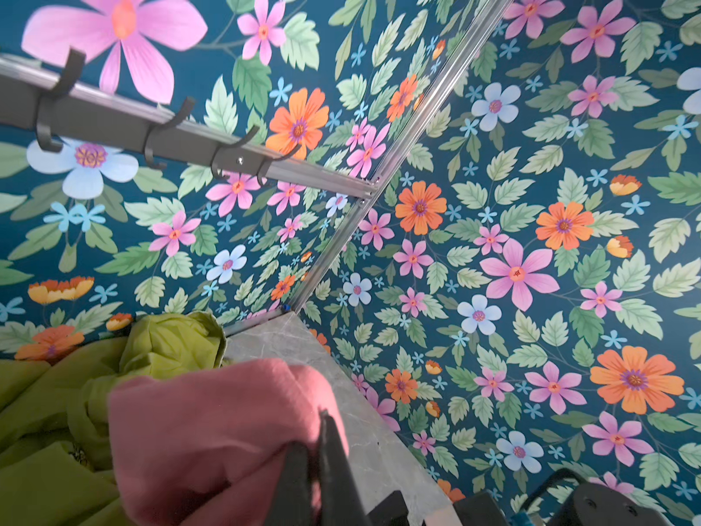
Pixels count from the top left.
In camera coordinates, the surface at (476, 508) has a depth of 191 millimeters.
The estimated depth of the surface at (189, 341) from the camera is 468 millimeters.
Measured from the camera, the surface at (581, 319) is 640 millimeters away.
